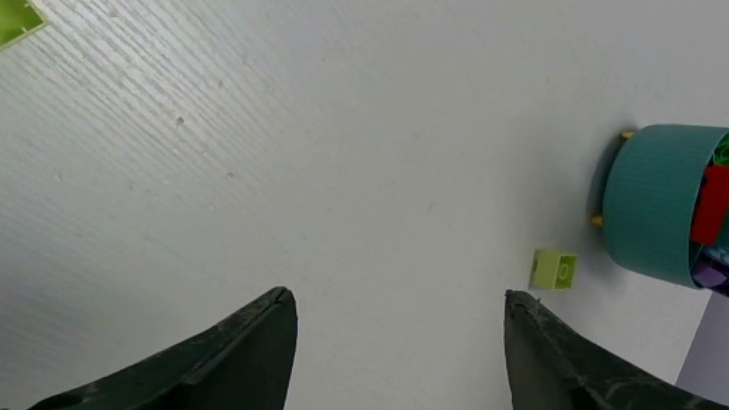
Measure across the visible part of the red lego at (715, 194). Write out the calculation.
Real size: about 6.4 cm
Opposite edges: (703, 244), (723, 167)
Size in the image = sqrt((723 - 703)^2 + (244 - 167)^2) = 80 px
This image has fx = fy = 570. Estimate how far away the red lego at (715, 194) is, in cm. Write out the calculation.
Depth = focal length * real size / size in the image = 570 * 6.4 / 80 = 45.6 cm
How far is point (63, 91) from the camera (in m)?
0.211
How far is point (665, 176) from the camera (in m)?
0.474
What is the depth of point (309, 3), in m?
0.277
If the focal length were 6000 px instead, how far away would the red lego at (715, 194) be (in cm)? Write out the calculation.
Depth = focal length * real size / size in the image = 6000 * 6.4 / 80 = 480.0 cm
